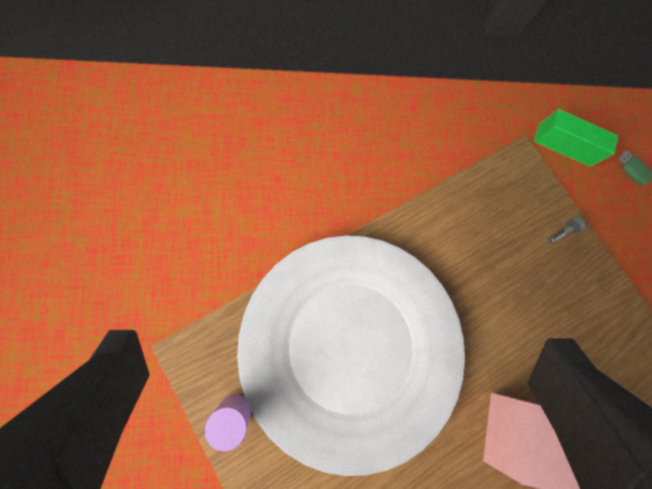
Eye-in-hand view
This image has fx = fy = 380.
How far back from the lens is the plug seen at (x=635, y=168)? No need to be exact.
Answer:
38 centimeters
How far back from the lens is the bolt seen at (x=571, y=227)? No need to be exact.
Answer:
35 centimeters
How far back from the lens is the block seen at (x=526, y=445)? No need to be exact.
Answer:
26 centimeters
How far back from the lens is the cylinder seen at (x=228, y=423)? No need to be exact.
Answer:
23 centimeters
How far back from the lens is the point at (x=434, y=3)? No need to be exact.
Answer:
148 centimeters
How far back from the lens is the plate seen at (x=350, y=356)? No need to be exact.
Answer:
30 centimeters
